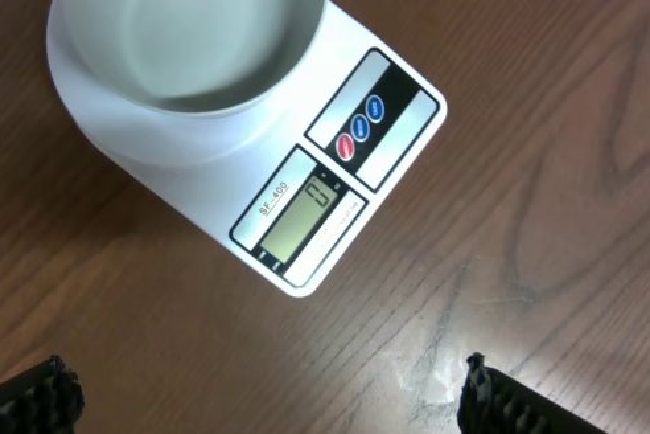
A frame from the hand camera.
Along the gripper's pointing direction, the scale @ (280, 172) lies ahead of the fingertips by 7 inches.
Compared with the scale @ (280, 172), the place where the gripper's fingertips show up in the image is lower.
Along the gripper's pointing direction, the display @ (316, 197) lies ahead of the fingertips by 7 inches.
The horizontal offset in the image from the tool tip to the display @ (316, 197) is 1 inch right.
